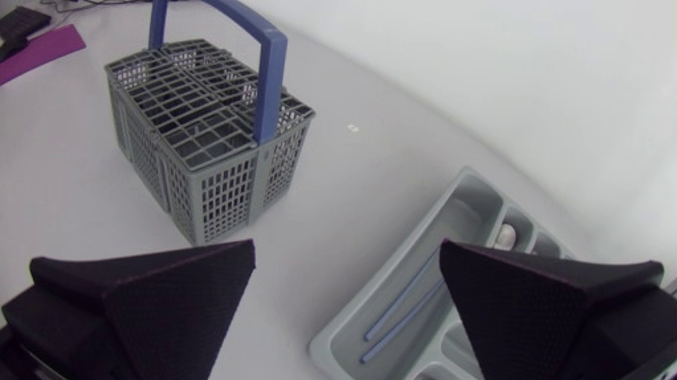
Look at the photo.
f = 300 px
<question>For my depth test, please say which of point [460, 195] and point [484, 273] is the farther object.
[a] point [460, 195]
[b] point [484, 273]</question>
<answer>a</answer>
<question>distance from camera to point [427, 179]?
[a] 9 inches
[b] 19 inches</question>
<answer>b</answer>
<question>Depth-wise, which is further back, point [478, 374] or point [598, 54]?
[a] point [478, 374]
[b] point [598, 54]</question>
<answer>b</answer>
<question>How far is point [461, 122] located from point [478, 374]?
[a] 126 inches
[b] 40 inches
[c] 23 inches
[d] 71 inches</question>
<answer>c</answer>
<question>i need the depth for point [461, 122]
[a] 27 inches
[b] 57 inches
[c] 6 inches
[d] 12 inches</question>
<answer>a</answer>
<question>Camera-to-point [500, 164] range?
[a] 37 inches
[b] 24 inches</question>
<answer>b</answer>
